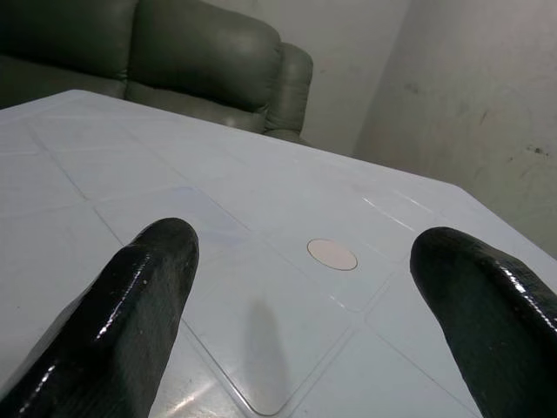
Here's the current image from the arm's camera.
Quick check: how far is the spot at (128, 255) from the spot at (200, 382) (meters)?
0.128

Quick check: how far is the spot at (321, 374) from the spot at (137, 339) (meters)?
0.162

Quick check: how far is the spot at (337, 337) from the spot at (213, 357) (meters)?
0.085

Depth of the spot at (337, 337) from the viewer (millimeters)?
233

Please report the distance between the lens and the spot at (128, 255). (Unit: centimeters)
7.3

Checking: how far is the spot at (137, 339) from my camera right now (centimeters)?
6.4

